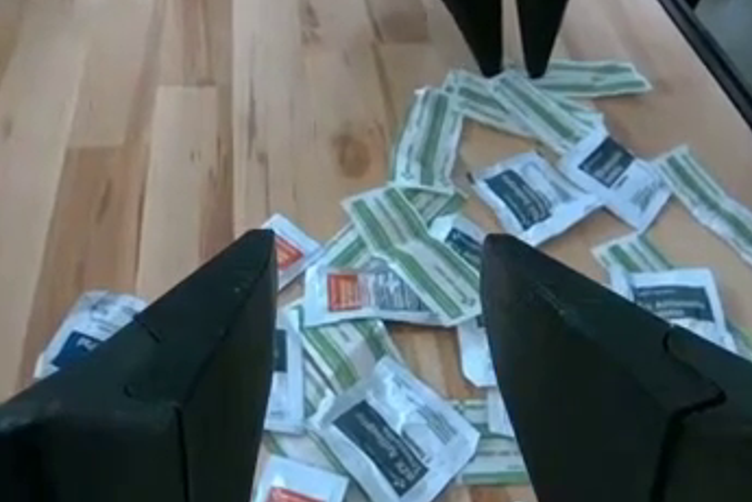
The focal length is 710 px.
Q: How far is the green-and-white strips from me, looking through this camera?
A: Around 17.4 in
Q: Width of one of the packets greater than 1 in? Return a boolean.
A: True
Q: what depth is the packets at
A: Around 11.2 in
